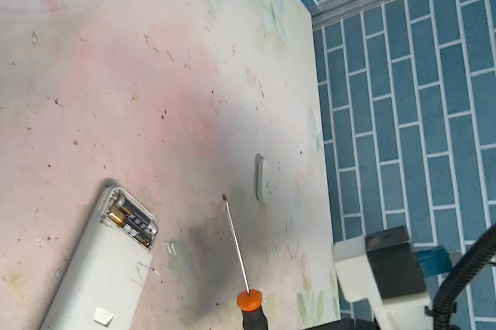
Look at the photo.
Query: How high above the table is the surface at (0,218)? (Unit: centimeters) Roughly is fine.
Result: 0 centimetres.
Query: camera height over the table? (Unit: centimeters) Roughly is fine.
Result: 20 centimetres.
